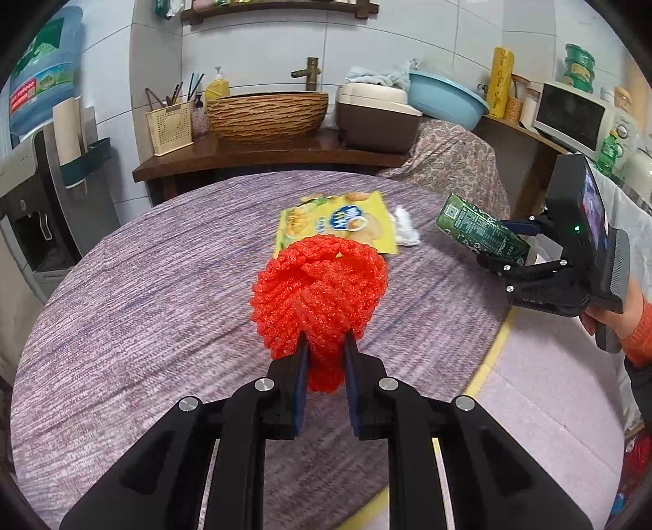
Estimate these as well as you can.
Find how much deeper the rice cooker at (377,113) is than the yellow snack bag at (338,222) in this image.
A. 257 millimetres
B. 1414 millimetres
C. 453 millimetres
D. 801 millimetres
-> A.
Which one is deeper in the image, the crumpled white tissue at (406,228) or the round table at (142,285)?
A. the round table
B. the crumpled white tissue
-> B.
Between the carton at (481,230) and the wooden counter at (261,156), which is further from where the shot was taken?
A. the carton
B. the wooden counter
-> B.
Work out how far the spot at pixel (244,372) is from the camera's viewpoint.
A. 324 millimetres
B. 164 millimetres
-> B.
